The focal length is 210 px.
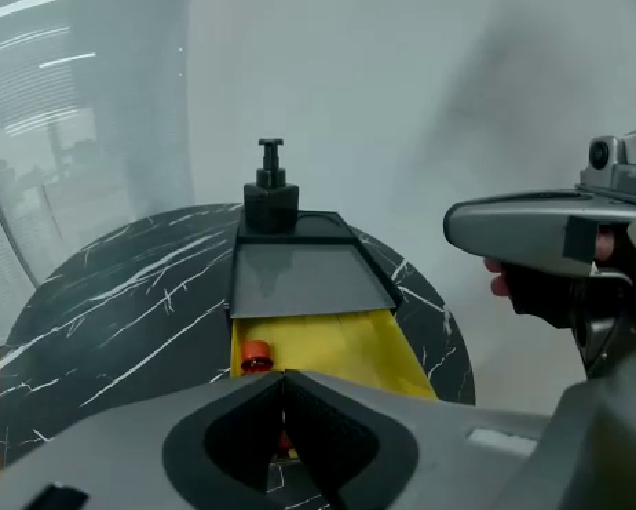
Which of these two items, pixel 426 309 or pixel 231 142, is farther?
pixel 231 142

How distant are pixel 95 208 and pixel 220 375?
39.96 inches

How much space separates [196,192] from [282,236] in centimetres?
105.3

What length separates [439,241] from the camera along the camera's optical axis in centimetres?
50.2

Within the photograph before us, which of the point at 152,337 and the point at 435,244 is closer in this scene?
the point at 152,337

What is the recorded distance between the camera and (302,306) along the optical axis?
0.23 meters

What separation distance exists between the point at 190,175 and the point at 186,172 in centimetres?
2.9

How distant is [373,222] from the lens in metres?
0.61

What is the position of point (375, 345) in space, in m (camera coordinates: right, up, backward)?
(0.078, -0.118, -0.261)

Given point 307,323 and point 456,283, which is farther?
point 456,283

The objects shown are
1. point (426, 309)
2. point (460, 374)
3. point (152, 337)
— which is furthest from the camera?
point (426, 309)

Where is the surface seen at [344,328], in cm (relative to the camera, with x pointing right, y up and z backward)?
(3.8, -10.1, -27.7)

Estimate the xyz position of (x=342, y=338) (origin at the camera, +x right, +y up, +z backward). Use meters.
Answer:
(0.033, -0.109, -0.263)

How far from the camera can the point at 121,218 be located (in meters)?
0.72

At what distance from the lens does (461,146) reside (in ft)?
1.32

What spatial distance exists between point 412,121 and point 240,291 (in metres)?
0.54

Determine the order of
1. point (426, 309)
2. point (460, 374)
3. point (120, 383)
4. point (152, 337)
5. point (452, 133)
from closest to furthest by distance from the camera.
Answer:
point (120, 383), point (152, 337), point (460, 374), point (426, 309), point (452, 133)

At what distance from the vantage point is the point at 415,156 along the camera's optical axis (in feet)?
1.57

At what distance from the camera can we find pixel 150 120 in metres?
0.72

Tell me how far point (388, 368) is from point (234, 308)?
0.650 feet

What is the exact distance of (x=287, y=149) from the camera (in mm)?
749

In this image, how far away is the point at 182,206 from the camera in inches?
40.34
